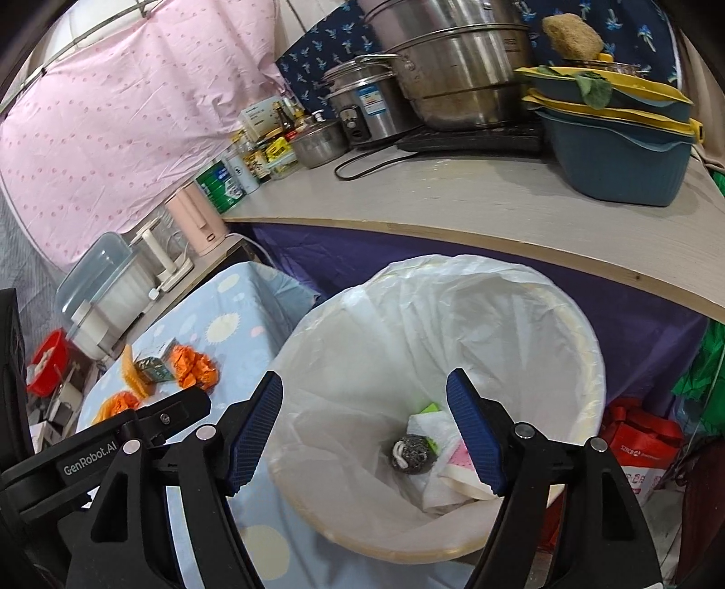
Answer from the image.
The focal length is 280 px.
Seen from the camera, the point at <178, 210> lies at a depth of 0.732 metres.
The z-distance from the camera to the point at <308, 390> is 0.243 metres.
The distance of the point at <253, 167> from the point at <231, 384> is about 0.951 metres.
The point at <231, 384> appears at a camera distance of 0.295 metres.
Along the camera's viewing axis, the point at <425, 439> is 0.348 metres out.
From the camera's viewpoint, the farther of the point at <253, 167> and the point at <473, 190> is the point at <253, 167>.
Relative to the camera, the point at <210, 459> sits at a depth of 0.063 metres.
